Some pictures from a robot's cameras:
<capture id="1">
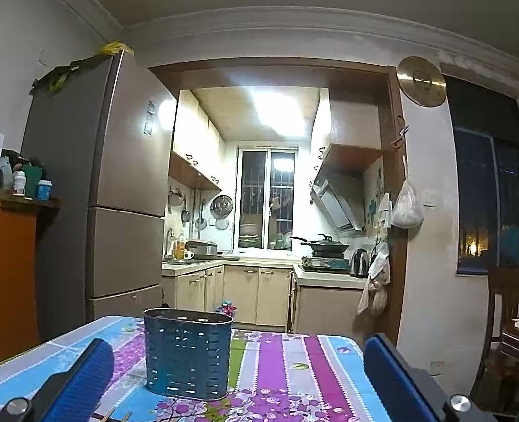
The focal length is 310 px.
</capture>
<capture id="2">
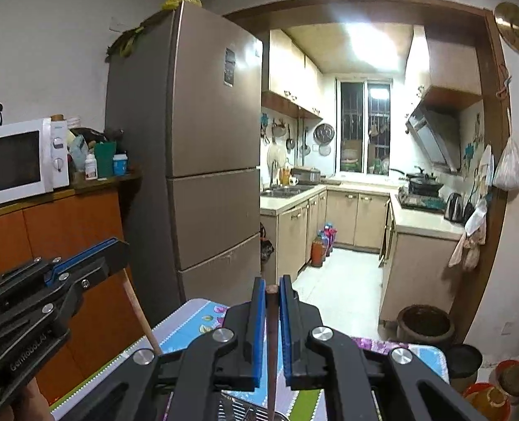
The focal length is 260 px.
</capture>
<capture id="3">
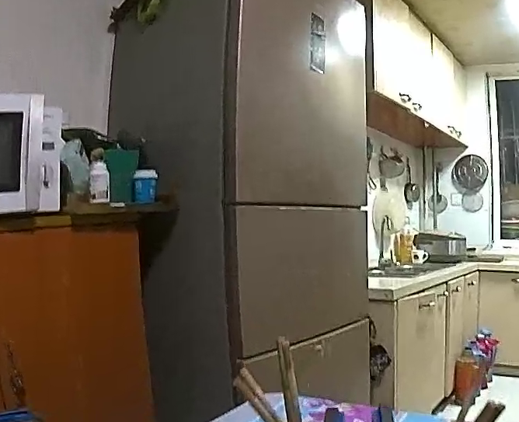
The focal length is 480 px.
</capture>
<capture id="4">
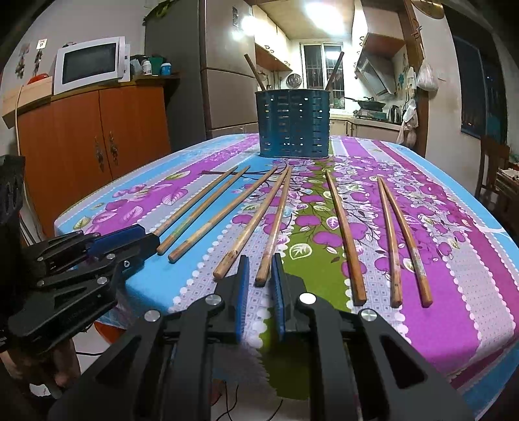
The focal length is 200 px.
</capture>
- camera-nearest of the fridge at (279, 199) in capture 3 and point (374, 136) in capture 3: fridge at (279, 199) in capture 3
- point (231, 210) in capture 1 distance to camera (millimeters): 3844
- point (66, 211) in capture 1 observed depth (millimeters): 1040
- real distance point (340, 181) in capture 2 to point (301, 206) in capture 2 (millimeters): 1190
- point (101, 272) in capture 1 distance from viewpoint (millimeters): 1018
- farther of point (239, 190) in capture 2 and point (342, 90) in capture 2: point (342, 90) in capture 2
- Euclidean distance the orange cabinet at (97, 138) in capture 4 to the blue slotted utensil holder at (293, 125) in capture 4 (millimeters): 814
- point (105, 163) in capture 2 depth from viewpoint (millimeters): 814
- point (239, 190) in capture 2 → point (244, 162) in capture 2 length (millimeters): 132
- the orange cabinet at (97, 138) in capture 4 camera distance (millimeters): 591
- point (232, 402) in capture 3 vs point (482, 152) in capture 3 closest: point (232, 402) in capture 3
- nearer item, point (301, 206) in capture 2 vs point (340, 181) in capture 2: point (301, 206) in capture 2
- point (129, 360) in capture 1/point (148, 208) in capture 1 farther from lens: point (148, 208) in capture 1
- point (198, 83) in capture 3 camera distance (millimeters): 1167
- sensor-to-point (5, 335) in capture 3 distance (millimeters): 857
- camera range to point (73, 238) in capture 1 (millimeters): 1016
